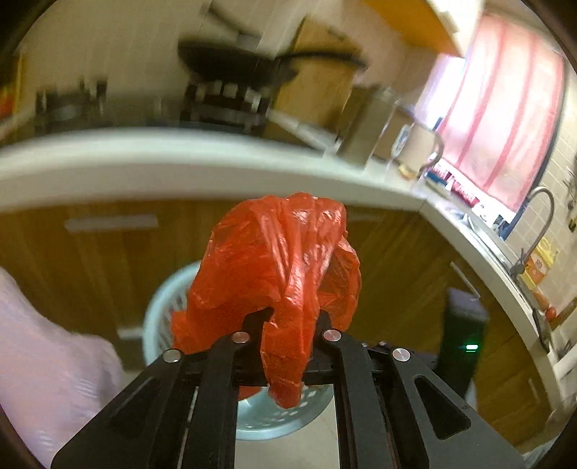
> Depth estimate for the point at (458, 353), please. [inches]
4 in
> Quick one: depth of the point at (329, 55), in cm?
23 cm
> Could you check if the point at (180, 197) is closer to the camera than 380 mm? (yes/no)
yes
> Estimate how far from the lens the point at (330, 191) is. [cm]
36 cm
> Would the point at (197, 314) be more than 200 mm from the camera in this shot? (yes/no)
no
